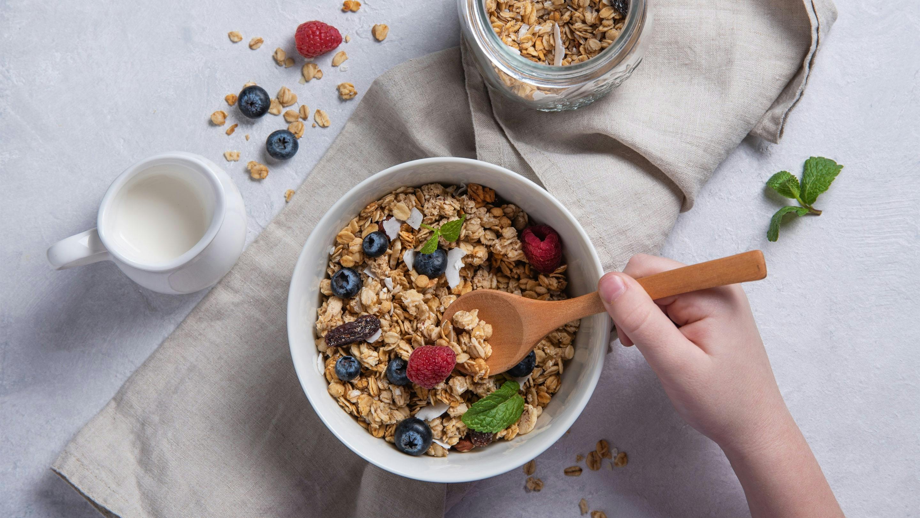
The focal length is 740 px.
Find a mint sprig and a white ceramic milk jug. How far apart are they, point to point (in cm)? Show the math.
Mint sprig: at (802, 190), depth ~ 39.8 cm
White ceramic milk jug: at (164, 226), depth ~ 37.7 cm
Gap across the image ~ 33.7 cm
Depth gap = 39.8 - 37.7 = 2.1 cm
Straight-line distance = sqrt(gap across the image**2 + depth gap**2) = sqrt(33.7**2 + 2.1**2) = 33.8 cm
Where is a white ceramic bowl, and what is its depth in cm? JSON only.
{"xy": [574, 368], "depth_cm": 34.1}
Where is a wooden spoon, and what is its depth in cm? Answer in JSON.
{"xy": [554, 313], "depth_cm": 32.3}
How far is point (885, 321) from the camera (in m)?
0.41
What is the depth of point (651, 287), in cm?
31.3
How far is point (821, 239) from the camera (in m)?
0.40
